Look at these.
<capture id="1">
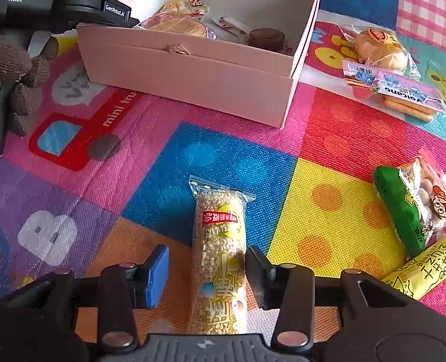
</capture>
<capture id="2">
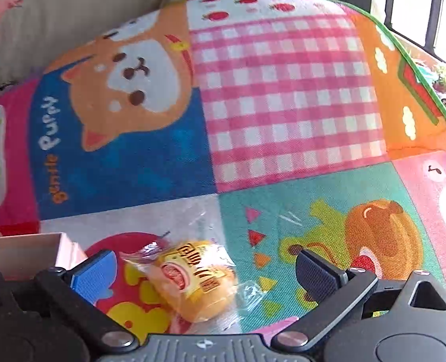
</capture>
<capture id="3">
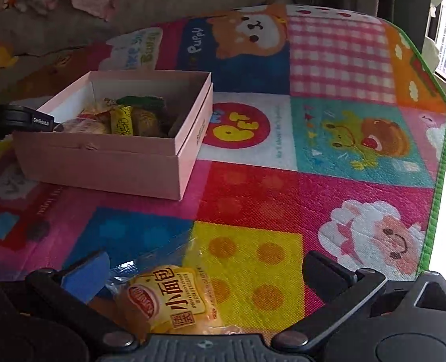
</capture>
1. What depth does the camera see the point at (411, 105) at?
roughly 44.4 cm
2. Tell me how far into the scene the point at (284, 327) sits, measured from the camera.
roughly 19.0 cm
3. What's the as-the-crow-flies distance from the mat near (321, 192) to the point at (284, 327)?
roughly 16.2 cm
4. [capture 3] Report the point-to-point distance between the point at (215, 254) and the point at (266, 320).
roughly 7.0 cm
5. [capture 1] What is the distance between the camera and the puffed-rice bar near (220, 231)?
roughly 14.0 cm
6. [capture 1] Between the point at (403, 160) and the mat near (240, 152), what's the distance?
roughly 14.7 cm
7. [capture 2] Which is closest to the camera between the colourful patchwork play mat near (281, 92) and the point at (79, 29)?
the colourful patchwork play mat near (281, 92)
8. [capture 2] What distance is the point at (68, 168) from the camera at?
roughly 28.0 cm
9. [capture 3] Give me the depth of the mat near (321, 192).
roughly 30.9 cm
